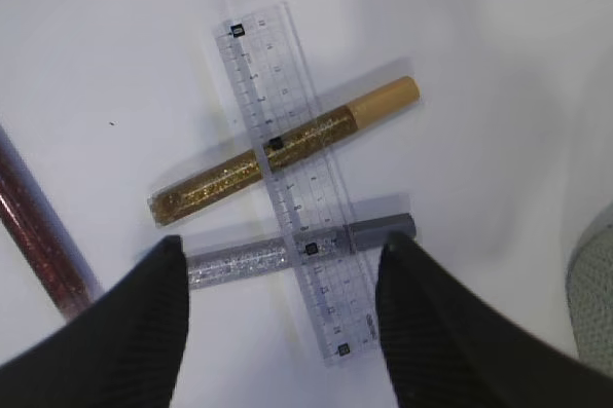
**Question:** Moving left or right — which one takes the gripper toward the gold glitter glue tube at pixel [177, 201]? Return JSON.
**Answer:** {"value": "left"}

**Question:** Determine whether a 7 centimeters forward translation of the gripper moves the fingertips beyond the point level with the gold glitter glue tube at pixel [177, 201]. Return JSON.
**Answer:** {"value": false}

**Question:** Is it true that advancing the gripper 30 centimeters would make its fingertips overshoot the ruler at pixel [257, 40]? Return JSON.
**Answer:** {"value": true}

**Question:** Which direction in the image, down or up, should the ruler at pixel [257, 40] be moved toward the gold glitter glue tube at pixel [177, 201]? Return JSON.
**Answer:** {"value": "down"}

